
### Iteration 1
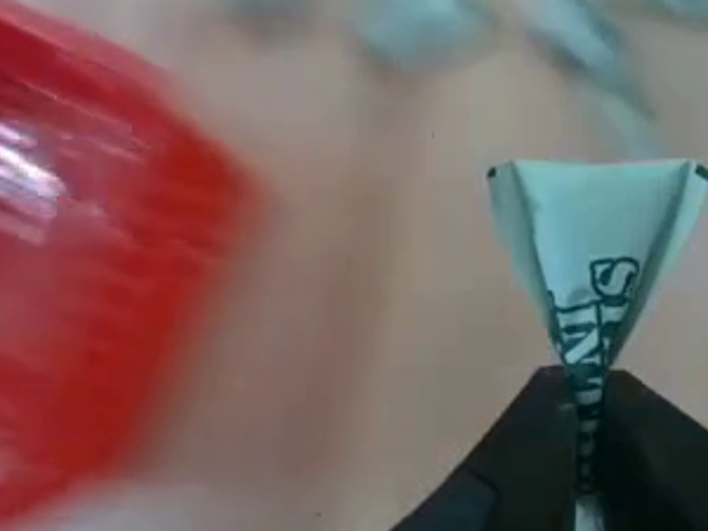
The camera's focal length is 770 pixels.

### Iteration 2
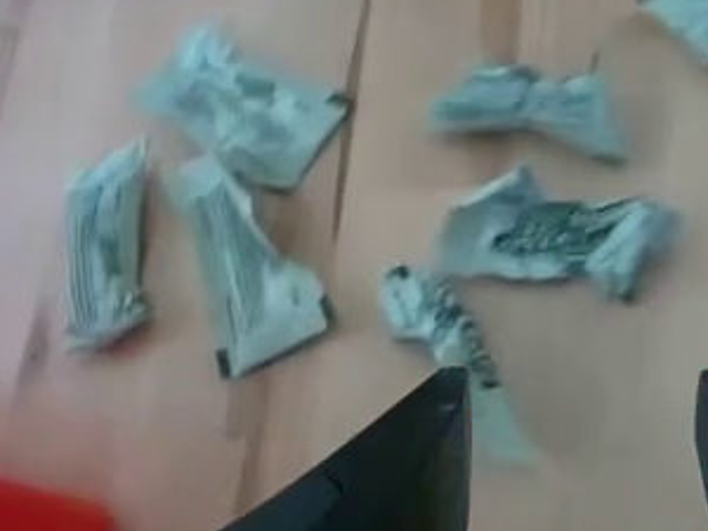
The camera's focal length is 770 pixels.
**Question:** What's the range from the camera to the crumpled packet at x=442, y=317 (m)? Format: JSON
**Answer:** {"answer_m": 0.170}

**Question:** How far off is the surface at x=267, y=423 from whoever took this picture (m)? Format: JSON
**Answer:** {"answer_m": 0.188}

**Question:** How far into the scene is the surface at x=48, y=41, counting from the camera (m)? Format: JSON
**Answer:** {"answer_m": 0.264}

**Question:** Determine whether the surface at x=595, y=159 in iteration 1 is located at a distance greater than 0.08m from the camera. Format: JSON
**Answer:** {"answer": true}

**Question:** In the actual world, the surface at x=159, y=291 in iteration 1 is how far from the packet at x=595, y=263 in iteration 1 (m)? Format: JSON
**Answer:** {"answer_m": 0.138}

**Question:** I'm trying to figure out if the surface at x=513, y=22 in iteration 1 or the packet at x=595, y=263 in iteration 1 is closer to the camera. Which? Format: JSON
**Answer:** {"answer": "packet at x=595, y=263 in iteration 1"}

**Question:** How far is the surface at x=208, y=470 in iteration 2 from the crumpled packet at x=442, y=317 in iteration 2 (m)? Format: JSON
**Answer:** {"answer_m": 0.068}

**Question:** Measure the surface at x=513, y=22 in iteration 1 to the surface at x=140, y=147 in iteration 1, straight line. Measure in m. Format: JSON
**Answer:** {"answer_m": 0.103}

